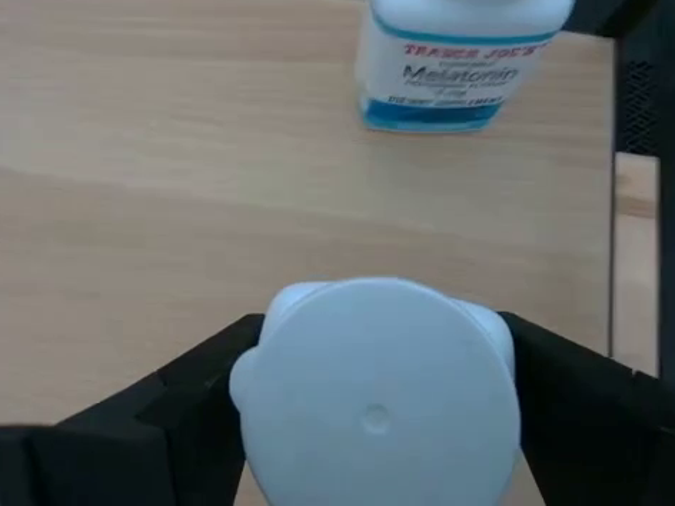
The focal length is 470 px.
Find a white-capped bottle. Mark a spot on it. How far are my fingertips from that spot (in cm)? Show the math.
Where the fingertips would meet: pixel (376, 330), depth ≈ 10.9 cm
White-capped bottle: pixel (454, 43), depth ≈ 11.5 cm
Forward = object depth - fingertip depth = 11.5 - 10.9 = 0.6 cm
Right of the fingertips ≈ 2.0 cm
Down from the fingertips ≈ -7.1 cm
Straight-line distance = sqrt(forward^2 + right^2 + down^2) = sqrt(0.6^2 + 2.0^2 + (-7.1)^2) = 7.4 cm
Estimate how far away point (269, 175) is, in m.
0.161
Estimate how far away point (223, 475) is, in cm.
7.9
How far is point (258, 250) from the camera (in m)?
0.156
